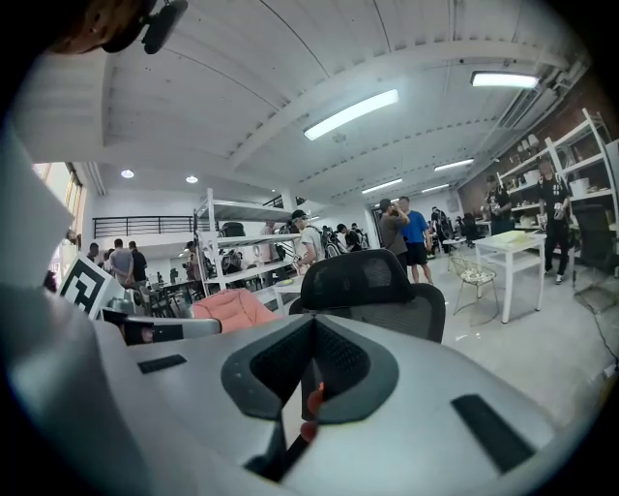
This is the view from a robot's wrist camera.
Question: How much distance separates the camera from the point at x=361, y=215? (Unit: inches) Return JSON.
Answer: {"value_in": 187.7}

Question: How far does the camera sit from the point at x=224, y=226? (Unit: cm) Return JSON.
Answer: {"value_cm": 169.4}

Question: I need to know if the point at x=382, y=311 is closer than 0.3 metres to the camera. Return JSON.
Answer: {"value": false}

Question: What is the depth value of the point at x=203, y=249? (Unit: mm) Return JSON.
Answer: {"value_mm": 1618}

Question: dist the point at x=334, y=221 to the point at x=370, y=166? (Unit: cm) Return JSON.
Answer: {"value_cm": 236.7}

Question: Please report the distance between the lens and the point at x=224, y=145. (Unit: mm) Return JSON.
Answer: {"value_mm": 1805}

